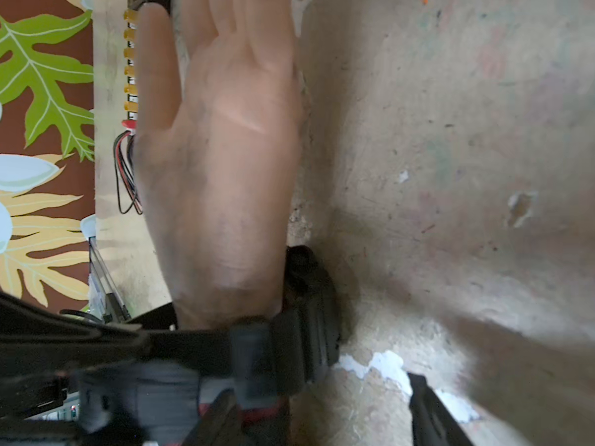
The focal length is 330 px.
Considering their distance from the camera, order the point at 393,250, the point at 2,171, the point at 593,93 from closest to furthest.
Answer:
the point at 593,93 < the point at 393,250 < the point at 2,171

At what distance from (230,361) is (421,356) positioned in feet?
0.21

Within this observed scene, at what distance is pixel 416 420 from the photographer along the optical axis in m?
0.09

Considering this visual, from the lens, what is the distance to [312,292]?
128 mm

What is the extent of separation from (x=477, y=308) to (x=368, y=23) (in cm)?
10.2

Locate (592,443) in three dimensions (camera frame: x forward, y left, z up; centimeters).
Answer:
(7.7, -7.3, -5.1)

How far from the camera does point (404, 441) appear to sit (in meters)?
0.12

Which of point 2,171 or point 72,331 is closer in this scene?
point 72,331

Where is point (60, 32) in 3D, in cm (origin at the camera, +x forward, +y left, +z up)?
(58.6, 39.4, 29.8)

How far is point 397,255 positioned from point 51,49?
70.4 cm

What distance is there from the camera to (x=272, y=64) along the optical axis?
0.10 metres

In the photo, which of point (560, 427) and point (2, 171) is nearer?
point (560, 427)

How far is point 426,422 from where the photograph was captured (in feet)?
0.26

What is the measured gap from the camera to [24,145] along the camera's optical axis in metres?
0.60

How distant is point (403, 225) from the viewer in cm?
11.7

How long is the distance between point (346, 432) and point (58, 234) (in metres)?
0.70

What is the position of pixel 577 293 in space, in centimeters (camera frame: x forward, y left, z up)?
(7.8, -6.9, -1.6)

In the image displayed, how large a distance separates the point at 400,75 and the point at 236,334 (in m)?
0.10

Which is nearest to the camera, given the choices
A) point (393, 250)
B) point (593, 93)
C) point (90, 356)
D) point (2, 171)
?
point (593, 93)

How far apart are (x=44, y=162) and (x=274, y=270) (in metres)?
0.67

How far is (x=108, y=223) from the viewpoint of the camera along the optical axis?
0.55 m

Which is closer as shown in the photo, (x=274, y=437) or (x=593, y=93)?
(x=593, y=93)

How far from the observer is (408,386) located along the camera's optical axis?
120 millimetres
